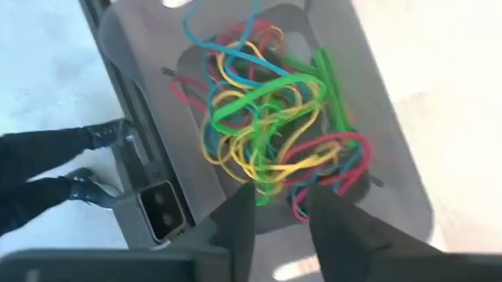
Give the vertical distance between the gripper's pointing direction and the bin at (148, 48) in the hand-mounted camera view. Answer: up 0.055 m
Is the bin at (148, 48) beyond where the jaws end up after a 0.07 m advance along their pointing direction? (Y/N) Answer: Y
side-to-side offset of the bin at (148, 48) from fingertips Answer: left 0.096 m
